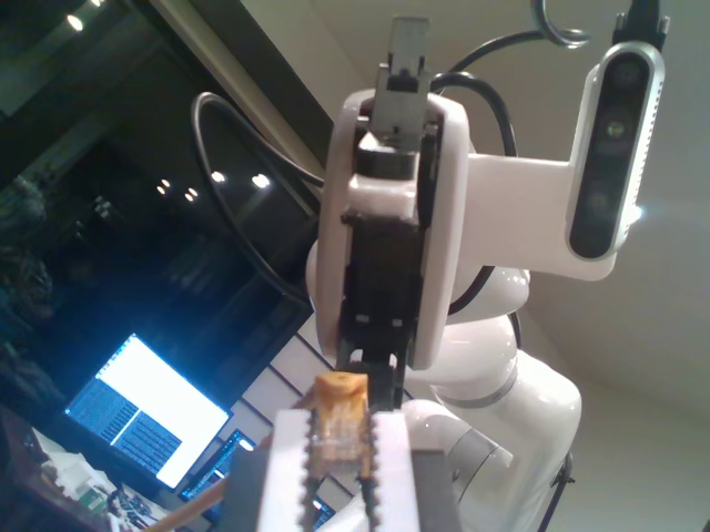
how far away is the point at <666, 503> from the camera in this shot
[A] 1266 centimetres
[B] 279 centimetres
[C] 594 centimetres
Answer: B
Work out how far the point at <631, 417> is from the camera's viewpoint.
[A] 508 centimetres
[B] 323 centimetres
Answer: B
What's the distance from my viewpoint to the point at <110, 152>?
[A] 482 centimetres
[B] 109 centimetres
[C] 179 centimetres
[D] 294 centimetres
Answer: D
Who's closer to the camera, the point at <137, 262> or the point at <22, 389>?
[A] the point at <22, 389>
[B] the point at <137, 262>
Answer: A
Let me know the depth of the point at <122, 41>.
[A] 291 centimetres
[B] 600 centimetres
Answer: A
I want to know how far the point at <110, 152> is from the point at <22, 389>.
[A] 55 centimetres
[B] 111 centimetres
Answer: B
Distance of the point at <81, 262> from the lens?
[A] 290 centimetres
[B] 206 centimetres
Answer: A
